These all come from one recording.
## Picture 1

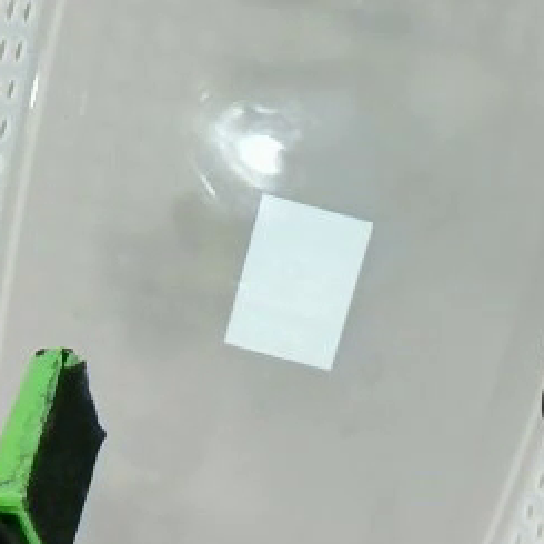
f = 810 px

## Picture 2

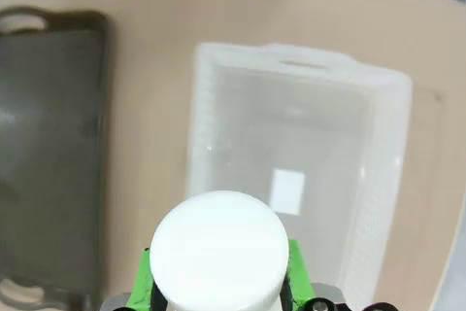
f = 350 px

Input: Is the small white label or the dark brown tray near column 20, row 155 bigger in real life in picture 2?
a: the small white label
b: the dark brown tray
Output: b: the dark brown tray
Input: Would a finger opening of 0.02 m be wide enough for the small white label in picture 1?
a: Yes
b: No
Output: b: No
